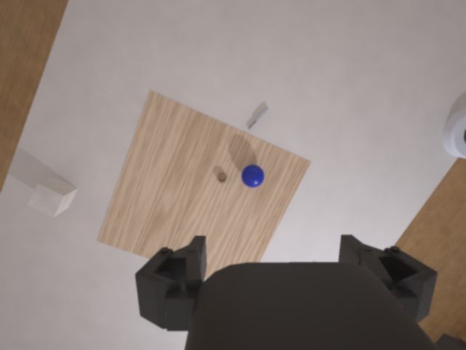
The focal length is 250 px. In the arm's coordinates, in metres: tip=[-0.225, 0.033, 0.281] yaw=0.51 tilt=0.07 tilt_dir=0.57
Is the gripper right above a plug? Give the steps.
Plug: pixel (258, 117)
Spot straight below the gripper: (236, 161)
Error right in the picture: about 0.037 m
Error up in the picture: about 0.076 m
Picture right, in the arm's axes = (cos(yaw), sin(yaw)) = (cos(0.51), sin(0.51)) = (0.873, 0.488)
Picture up, in the arm's axes = (-sin(yaw), cos(yaw)) = (-0.488, 0.873)
Move = error right * picture right + error up * picture up = 0.037 * (0.873, 0.488) + 0.076 * (-0.488, 0.873) = (-0.005, 0.084) m
New position = tip + move = (-0.225, 0.033) + (-0.005, 0.084) = (-0.230, 0.117) m
Distance to move = sqrt((-0.005)^2 + 0.084^2) = 0.084 m
Lined up (within 0.02 m)? 0.084 >= 0.02, so no
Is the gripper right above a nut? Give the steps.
Nut: pixel (222, 174)
Spot straight below the gripper: (236, 161)
Error right in the picture: about -0.027 m
Error up in the picture: about -0.022 m
Picture right, in the arm's axes = (cos(yaw), sin(yaw)) = (cos(0.51), sin(0.51)) = (0.873, 0.488)
Picture up, in the arm's axes = (-sin(yaw), cos(yaw)) = (-0.488, 0.873)
Move = error right * picture right + error up * picture up = -0.027 * (0.873, 0.488) + (-0.022) * (-0.488, 0.873) = (-0.013, -0.032) m
New position = tip + move = (-0.225, 0.033) + (-0.013, -0.032) = (-0.238, 0.001) m
Distance to move = sqrt((-0.013)^2 + (-0.032)^2) = 0.035 m
Lined up (within 0.02 m)? 0.035 >= 0.02, so no
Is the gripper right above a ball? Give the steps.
Ball: pixel (253, 176)
Spot straight below the gripper: (236, 161)
Error right in the picture: about 0.023 m
Error up in the picture: about -0.018 m
Picture right, in the arm's axes = (cos(yaw), sin(yaw)) = (cos(0.51), sin(0.51)) = (0.873, 0.488)
Picture up, in the arm's axes = (-sin(yaw), cos(yaw)) = (-0.488, 0.873)
Move = error right * picture right + error up * picture up = 0.023 * (0.873, 0.488) + (-0.018) * (-0.488, 0.873) = (0.029, -0.004) m
New position = tip + move = (-0.225, 0.033) + (0.029, -0.004) = (-0.196, 0.029) m
Distance to move = sqrt(0.029^2 + (-0.004)^2) = 0.029 m
Lined up (within 0.02 m)? 0.029 >= 0.02, so no
